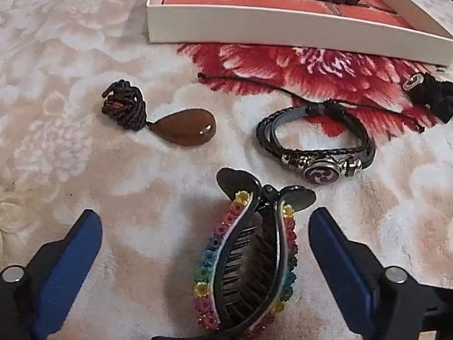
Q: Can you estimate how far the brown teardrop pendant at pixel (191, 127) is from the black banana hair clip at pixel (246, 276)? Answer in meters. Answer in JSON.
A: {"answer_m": 0.096}
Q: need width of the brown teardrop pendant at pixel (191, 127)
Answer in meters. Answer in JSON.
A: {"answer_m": 0.022}
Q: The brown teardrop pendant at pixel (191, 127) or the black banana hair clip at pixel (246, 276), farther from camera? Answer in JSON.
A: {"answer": "brown teardrop pendant"}
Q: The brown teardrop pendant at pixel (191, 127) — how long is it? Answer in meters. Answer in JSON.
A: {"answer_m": 0.042}
